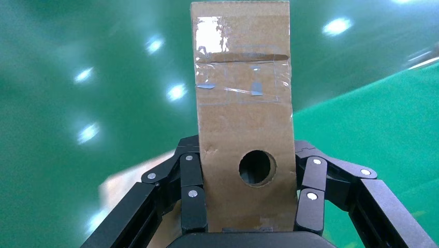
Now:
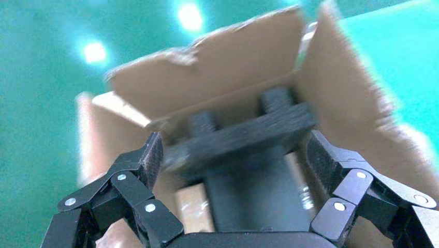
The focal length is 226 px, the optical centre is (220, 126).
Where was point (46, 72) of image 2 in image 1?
[96, 152]
